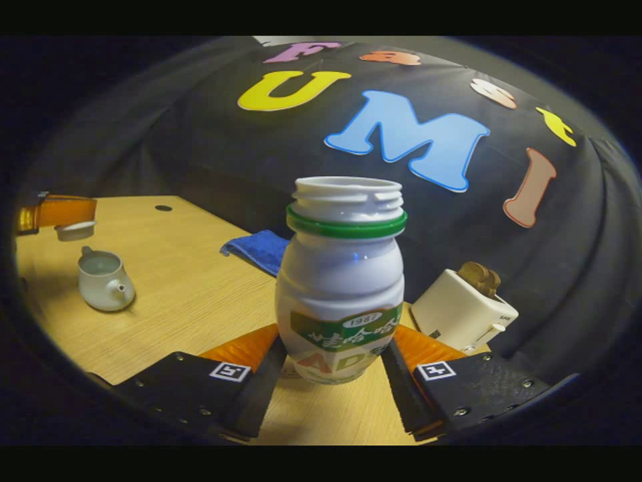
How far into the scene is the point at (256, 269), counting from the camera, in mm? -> The point at (256, 269) sits about 373 mm away.
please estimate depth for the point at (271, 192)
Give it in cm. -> Roughly 53.1 cm.
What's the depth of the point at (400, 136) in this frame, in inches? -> Looks like 16.3 in.
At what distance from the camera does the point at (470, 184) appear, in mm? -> Estimated at 404 mm.
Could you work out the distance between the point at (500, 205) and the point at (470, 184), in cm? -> About 11.2 cm.
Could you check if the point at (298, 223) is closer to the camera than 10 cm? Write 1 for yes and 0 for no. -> 1
